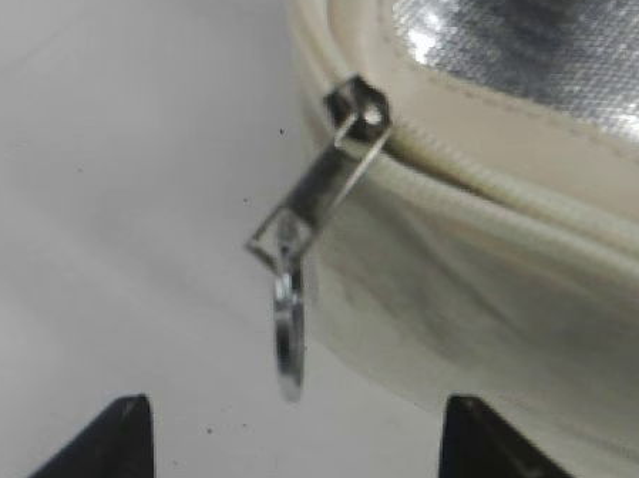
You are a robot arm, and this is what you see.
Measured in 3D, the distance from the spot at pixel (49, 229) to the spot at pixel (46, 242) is 5 mm.
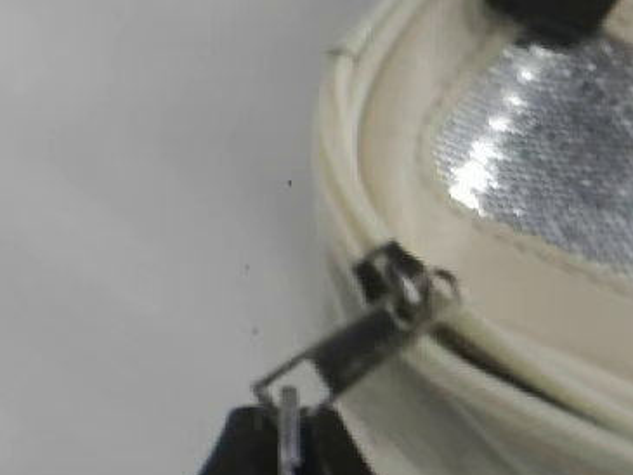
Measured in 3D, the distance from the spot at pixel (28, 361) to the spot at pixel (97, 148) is 75 mm.
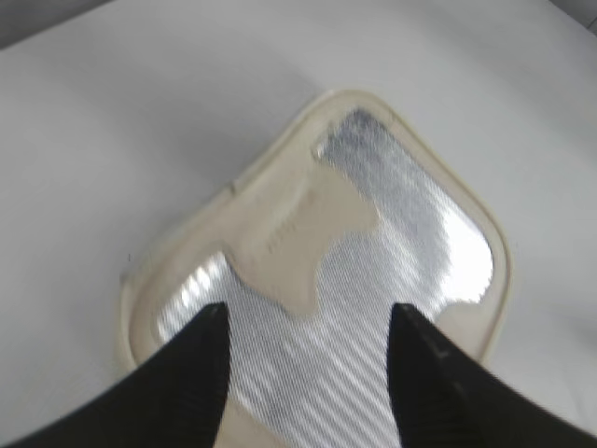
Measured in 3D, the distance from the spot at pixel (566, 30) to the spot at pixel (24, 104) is 640 mm.
